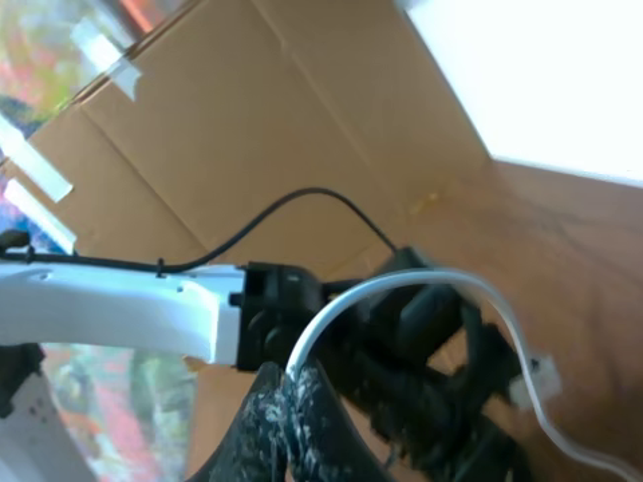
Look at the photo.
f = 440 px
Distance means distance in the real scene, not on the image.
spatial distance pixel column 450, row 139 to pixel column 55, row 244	86.2 cm
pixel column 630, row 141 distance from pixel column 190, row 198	73.1 cm
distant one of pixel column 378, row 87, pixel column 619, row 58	pixel column 378, row 87
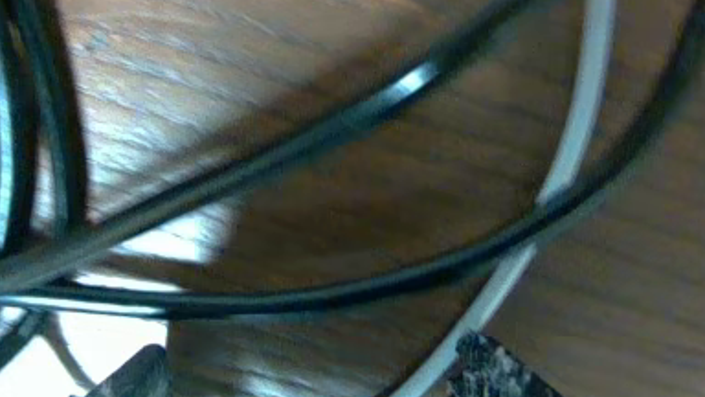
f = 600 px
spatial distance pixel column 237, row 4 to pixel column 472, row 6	3.5 cm
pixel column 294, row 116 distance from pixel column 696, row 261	6.6 cm
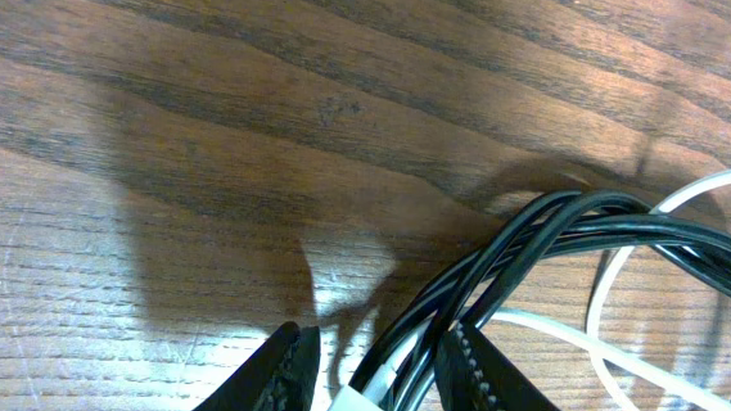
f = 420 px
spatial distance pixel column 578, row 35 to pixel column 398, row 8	4.6 cm
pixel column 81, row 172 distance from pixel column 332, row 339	6.7 cm
